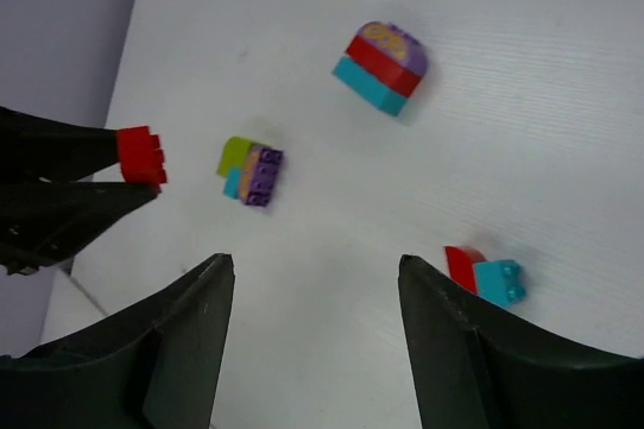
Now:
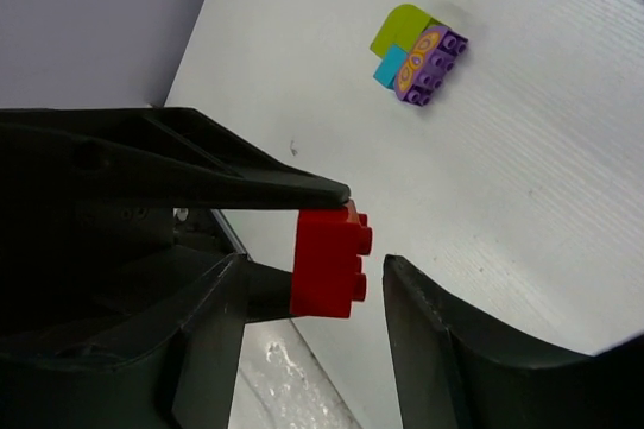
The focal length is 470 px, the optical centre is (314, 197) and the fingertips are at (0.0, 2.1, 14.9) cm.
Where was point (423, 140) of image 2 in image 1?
[272, 231]
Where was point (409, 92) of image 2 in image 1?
[249, 197]
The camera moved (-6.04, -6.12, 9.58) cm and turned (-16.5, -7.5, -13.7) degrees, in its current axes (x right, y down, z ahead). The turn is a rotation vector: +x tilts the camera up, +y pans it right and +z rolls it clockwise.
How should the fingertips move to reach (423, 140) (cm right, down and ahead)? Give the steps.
Same point in image 1: (272, 231)
Lens distortion: small
Corrected for the turn = (272, 231) rotated by (16.5, 7.5, 13.7) degrees = (343, 91)
Shift in x = 343 - 423 = -80 px
Pixels from centre = 343 - 314 = 29 px
Depth = (focal length * move right - pixels from centre * move ahead) / shift = (470 * (-6.04) - 29 * 9.58) / (-80) = (-2838.8 - 277.82) / (-80) = -3116.62 / (-80) = 39.0 cm
Right of the camera = (x - centre x) * depth / focal length = (423 - 314) * 39.0 / 470 = 9.0 cm
Down from the camera = (y - centre y) * depth / focal length = (140 - 197) * 39.0 / 470 = -4.7 cm
Offset = (right, down, depth) - fingertips = (9.0, -4.7, 39.0) - (0.0, 2.1, 14.9) = (9.0, -6.8, 24.1) cm
If I closed now, would that point be between the fingertips? no
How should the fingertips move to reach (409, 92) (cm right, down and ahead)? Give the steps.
Same point in image 1: (249, 197)
Lens distortion: small
Corrected for the turn = (249, 197) rotated by (16.5, 7.5, 13.7) degrees = (328, 51)
Shift in x = 328 - 409 = -81 px
Pixels from centre = 328 - 314 = 14 px
Depth = (focal length * move right - pixels from centre * move ahead) / shift = (470 * (-6.04) - 14 * 9.58) / (-81) = (-2838.8 - 134.12) / (-81) = -2972.92 / (-81) = 36.7 cm
Right of the camera = (x - centre x) * depth / focal length = (409 - 314) * 36.7 / 470 = 7.4 cm
Down from the camera = (y - centre y) * depth / focal length = (92 - 197) * 36.7 / 470 = -8.2 cm
Offset = (right, down, depth) - fingertips = (7.4, -8.2, 36.7) - (0.0, 2.1, 14.9) = (7.4, -10.3, 21.8) cm
If I closed now, would that point be between the fingertips? no
